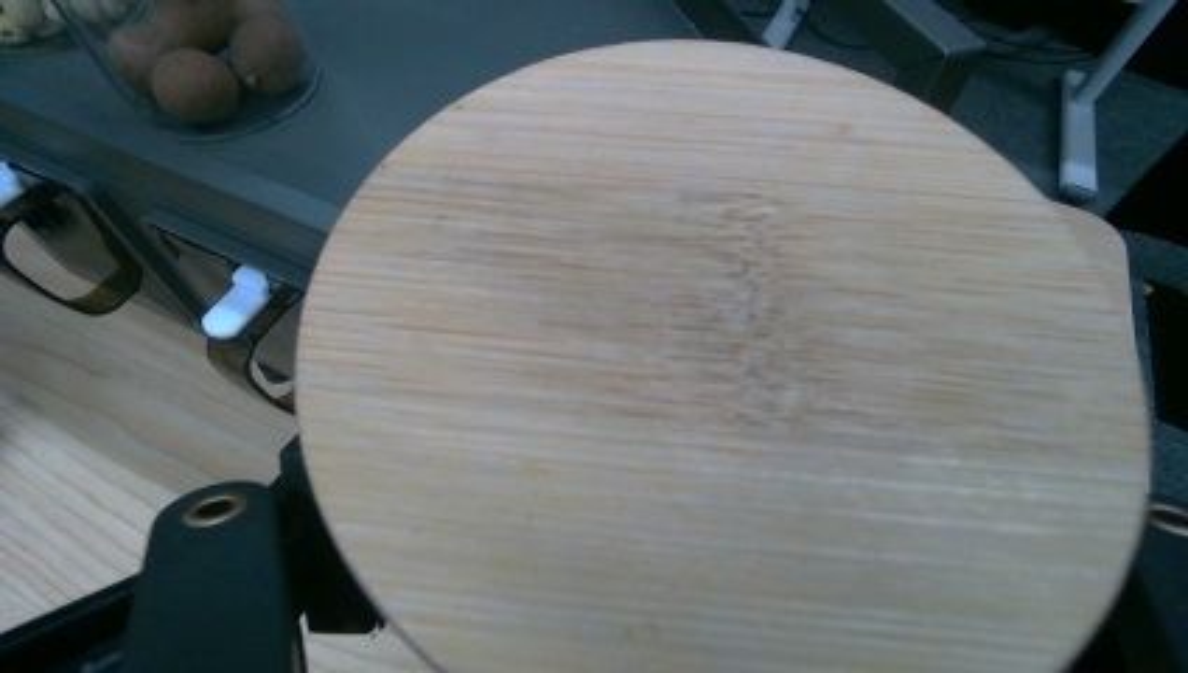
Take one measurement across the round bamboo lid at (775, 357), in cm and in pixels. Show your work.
True span ≈ 9.0 cm
Endpoints: (298, 357), (1136, 357)
Span in the image = 1136 − 298 = 838 px
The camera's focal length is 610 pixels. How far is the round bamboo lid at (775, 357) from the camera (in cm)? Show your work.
Distance = focal length × true span ÷ span in the image = 610 × 9.0 ÷ 838 = 6.6 cm
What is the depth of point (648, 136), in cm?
7.5
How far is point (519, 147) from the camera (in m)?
0.075
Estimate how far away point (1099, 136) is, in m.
1.451
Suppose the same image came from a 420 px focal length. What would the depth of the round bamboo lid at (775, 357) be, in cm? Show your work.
Distance = focal length × true span ÷ span in the image = 420 × 9.0 ÷ 838 = 4.5 cm
